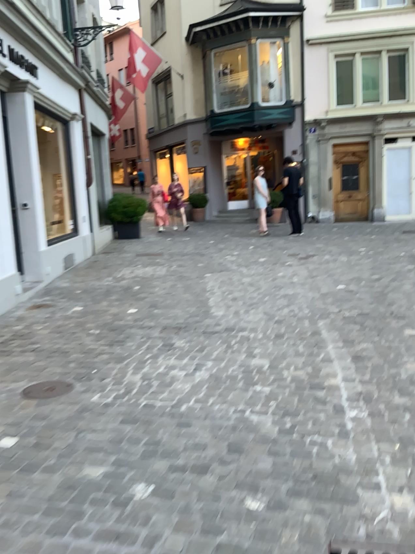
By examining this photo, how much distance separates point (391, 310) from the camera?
16.5 feet

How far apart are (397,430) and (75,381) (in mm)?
2011

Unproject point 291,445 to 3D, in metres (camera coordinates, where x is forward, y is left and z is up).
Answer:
(2.64, -0.42, -0.84)

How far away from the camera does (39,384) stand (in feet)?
11.4

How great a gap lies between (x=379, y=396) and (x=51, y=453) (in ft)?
6.20

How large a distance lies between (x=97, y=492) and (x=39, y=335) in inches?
98.9

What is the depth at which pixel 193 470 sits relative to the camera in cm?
244

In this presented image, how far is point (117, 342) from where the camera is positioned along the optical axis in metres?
4.32

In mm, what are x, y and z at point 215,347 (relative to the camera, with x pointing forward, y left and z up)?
(4178, -64, -563)

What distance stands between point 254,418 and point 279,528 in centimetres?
93

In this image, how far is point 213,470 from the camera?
2.44 meters

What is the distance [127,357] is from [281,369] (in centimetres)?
117

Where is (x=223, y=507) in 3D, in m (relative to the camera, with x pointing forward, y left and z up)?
(2.17, -0.06, -0.94)

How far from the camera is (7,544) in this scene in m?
1.95

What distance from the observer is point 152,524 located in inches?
81.1

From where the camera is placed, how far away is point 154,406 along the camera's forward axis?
3126 mm

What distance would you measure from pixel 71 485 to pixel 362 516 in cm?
123

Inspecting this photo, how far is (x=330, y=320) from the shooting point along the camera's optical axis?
485cm
